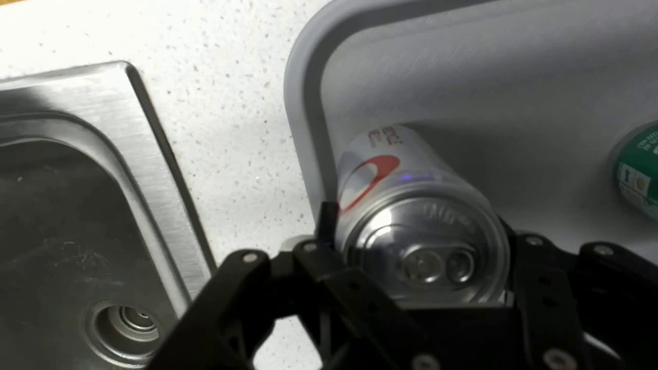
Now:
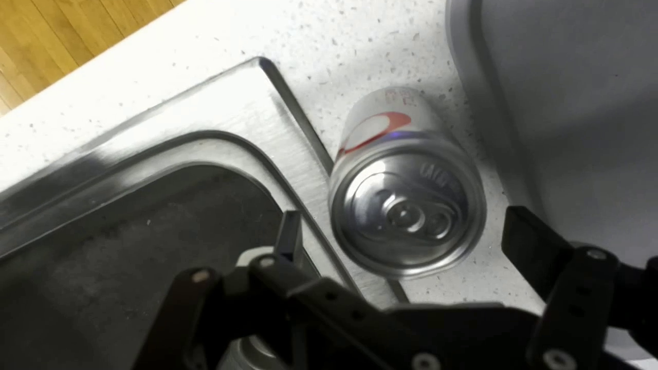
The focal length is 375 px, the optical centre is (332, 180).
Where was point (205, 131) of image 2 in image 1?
[62, 113]
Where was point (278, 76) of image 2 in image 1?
[140, 83]
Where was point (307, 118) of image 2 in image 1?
[161, 127]
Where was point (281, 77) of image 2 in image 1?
[143, 85]
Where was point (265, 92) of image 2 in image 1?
[124, 94]
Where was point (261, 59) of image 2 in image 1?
[126, 64]
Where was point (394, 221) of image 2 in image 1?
moved
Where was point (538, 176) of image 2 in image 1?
hidden
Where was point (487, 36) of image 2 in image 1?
[324, 102]
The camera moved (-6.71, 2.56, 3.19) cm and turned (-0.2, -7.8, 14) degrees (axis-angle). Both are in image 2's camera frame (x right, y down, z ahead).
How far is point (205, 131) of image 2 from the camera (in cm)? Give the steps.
In image 1: (62, 113)
Lens distortion: small
Without the rotation = (62, 113) rotated by (0.2, 7.8, -14) degrees = (125, 173)
Parallax in x = 125 - 205 = -80 px
Pixels from centre = 125 - 332 = -207 px
Depth = (focal length * move right - pixels from centre * move ahead) / parallax = (375 * (-6.71) - (-207) * 3.19) / (-80) = (-2516.25 - (-660.33)) / (-80) = -1855.92 / (-80) = 23.2 cm
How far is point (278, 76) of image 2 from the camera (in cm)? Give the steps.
In image 1: (140, 83)
Lens distortion: small
Without the rotation = (140, 83) rotated by (0.2, 7.8, -14) degrees = (184, 128)
Parallax in x = 184 - 278 = -94 px
Pixels from centre = 184 - 332 = -148 px
Depth = (focal length * move right - pixels from centre * move ahead) / parallax = (375 * (-6.71) - (-148) * 3.19) / (-94) = (-2516.25 - (-472.12)) / (-94) = -2044.13 / (-94) = 21.7 cm
